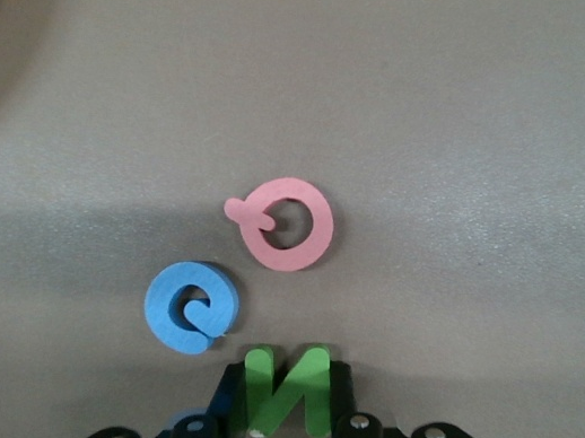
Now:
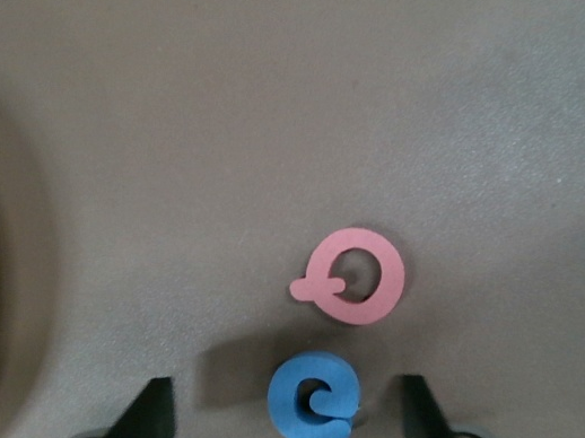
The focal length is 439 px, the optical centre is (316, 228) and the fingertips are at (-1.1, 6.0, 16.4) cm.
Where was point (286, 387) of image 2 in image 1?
[173, 282]
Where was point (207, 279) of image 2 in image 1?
[159, 153]
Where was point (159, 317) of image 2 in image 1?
[97, 162]
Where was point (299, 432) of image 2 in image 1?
[162, 326]
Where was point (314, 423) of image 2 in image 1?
[179, 326]
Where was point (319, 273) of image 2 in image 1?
[257, 204]
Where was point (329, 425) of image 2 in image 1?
[191, 333]
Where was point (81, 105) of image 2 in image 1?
out of view
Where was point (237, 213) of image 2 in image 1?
[219, 113]
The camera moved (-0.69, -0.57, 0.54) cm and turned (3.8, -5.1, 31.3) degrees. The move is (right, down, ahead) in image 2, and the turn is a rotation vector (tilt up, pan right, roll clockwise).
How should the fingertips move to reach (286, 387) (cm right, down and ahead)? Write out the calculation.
Match in image 1: (173, 282)
Lens distortion: small
Without the rotation = (173, 282) rotated by (-3.8, 5.1, -31.3) degrees = (267, 365)
Parallax in y = 365 - 387 = -22 px
Pixels from centre = 365 - 228 = 137 px
Depth = (focal length · move down - pixels from centre · move ahead) / parallax = (439 · (-0.57) - 137 · 0.54) / (-22) = (-250.23 - 73.98) / (-22) = -324.21 / (-22) = 14.7 cm
Right of the camera = (x - centre x) · depth / focal length = (286 - 316) · 14.7 / 439 = -1.0 cm
Down from the camera = (y - centre y) · depth / focal length = (387 - 228) · 14.7 / 439 = 5.3 cm
From the fingertips = (right, down, depth) - fingertips = (-1.0, 5.3, 14.7) - (-1.1, 6.0, 16.4) = (0.1, -0.7, -1.7) cm
Would closing now pinch that exact spot? yes
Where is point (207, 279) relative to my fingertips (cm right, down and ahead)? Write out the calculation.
Match in image 1: (159, 153)
Lens distortion: small
Without the rotation = (159, 153) rotated by (-3.8, 5.1, -31.3) degrees = (193, 262)
Parallax in y = 262 - 279 = -17 px
Pixels from centre = 262 - 228 = 34 px
Depth = (focal length · move down - pixels from centre · move ahead) / parallax = (439 · (-0.57) - 34 · 0.54) / (-17) = (-250.23 - 18.36) / (-17) = -268.59 / (-17) = 15.8 cm
Right of the camera = (x - centre x) · depth / focal length = (207 - 316) · 15.8 / 439 = -3.9 cm
Down from the camera = (y - centre y) · depth / focal length = (279 - 228) · 15.8 / 439 = 1.8 cm
From the fingertips = (right, down, depth) - fingertips = (-3.9, 1.8, 15.8) - (-1.1, 6.0, 16.4) = (-2.8, -4.2, -0.6) cm
Would closing now pinch that exact spot? no
